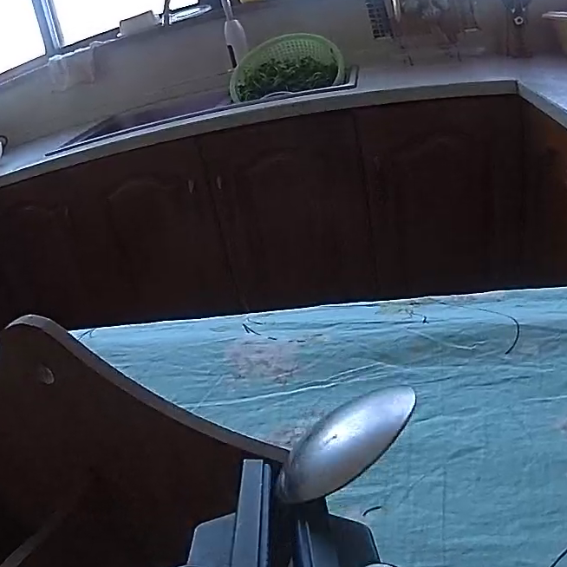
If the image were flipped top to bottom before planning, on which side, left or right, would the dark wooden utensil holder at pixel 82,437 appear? left
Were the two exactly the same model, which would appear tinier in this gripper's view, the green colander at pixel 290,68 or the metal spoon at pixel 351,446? the green colander
